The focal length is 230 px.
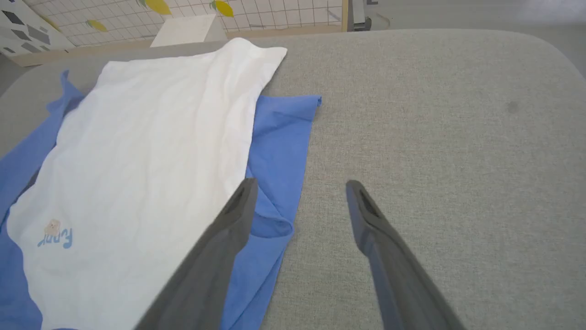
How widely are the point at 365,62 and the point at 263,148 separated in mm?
188

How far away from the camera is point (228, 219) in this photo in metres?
0.08

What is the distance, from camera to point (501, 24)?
78.3 centimetres

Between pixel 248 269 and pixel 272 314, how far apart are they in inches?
1.74

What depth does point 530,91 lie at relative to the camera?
0.26 meters

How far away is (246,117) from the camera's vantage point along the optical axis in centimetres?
27.8

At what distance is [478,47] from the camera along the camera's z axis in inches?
11.96

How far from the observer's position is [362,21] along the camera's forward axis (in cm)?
78.4

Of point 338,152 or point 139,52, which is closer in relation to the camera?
point 338,152

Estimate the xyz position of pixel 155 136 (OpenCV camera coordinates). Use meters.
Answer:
(-0.184, -0.036, 0.298)

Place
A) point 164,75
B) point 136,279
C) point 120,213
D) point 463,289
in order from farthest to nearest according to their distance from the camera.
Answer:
point 164,75, point 120,213, point 136,279, point 463,289

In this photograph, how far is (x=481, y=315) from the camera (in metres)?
0.17

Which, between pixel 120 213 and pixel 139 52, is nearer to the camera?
pixel 120 213

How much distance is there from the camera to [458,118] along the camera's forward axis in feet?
0.83

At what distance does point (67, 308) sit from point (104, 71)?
0.38 metres

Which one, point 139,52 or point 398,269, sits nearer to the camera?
point 398,269

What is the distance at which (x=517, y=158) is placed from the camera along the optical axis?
0.741 feet

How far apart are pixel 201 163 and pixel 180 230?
3.09 inches

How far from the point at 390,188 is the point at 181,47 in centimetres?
42.0

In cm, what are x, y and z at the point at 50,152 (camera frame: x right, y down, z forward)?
(-36.5, -1.6, 32.1)

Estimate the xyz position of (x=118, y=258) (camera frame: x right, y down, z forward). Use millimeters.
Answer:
(-189, 103, 238)

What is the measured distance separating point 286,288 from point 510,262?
19.7 centimetres

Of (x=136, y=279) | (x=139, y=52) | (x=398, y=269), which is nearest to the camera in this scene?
(x=398, y=269)
